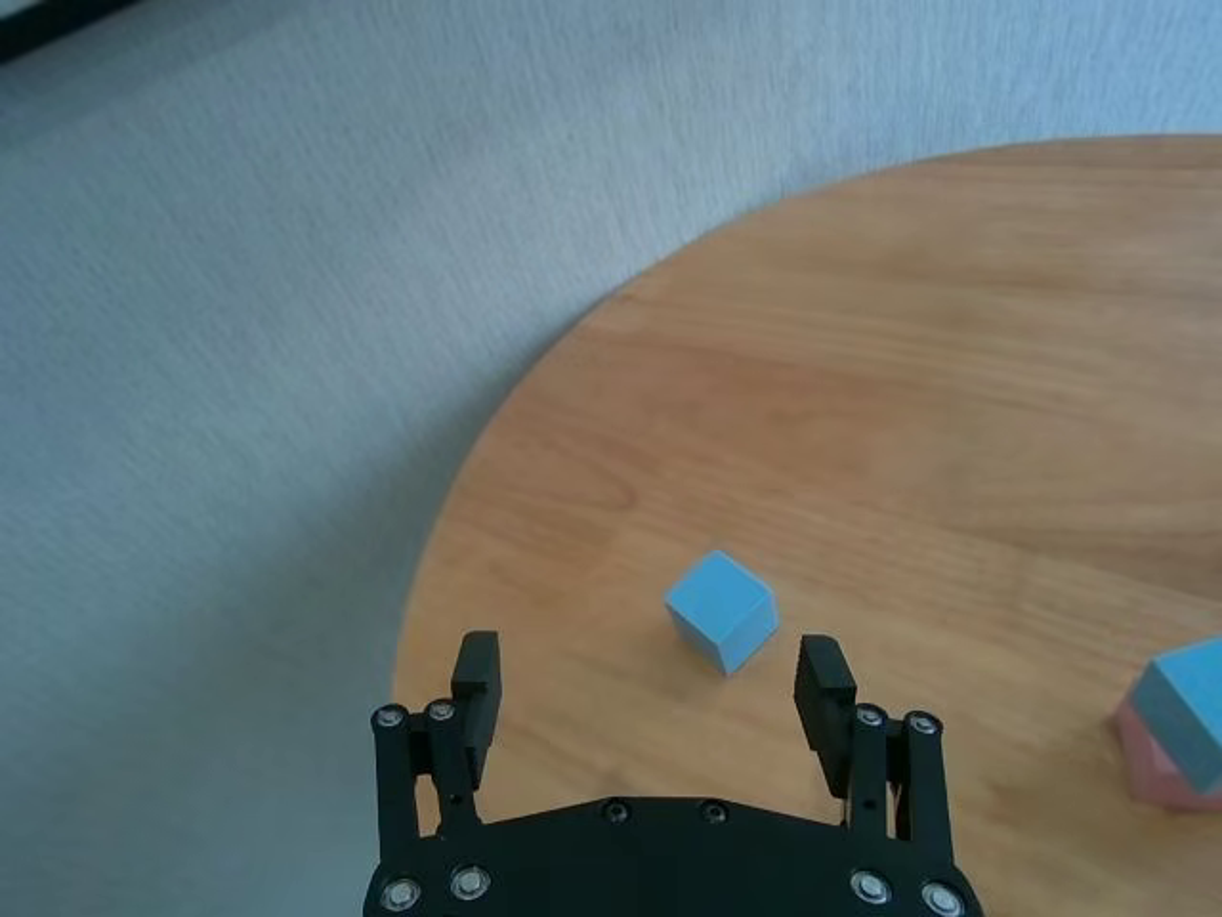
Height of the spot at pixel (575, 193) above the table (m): 0.072
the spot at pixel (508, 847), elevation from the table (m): 0.174
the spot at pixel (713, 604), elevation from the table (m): 0.030
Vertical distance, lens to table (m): 0.284
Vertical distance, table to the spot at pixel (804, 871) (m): 0.164
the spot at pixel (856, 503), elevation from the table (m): 0.000
